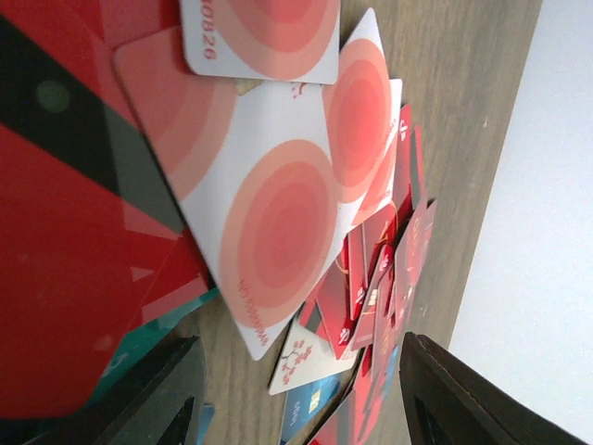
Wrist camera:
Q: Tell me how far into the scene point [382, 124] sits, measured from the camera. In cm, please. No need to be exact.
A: 14 centimeters
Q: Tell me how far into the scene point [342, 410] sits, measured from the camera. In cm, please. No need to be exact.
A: 20 centimeters
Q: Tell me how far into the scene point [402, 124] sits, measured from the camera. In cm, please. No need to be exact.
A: 17 centimeters
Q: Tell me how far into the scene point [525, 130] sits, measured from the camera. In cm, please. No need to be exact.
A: 48 centimeters
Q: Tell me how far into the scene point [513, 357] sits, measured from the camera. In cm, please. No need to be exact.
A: 56 centimeters
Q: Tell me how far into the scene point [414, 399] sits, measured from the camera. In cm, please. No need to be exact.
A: 8 centimeters
